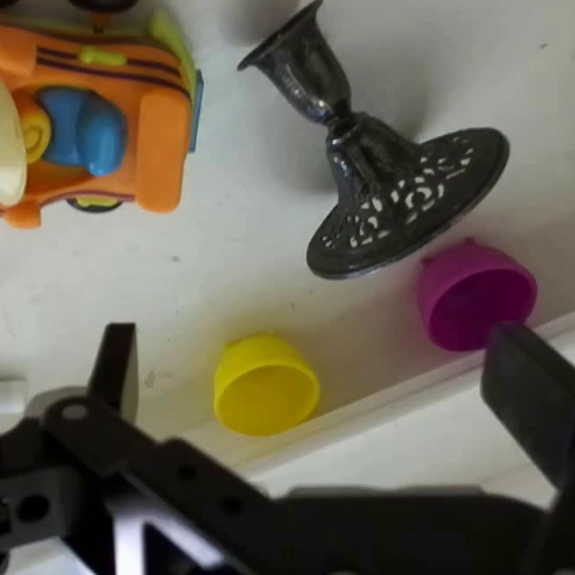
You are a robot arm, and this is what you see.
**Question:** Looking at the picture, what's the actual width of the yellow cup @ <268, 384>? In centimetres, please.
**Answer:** 5.9

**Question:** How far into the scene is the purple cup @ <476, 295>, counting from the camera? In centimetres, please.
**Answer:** 35.9

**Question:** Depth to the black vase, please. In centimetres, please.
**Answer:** 25.7

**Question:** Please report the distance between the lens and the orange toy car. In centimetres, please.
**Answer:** 23.9

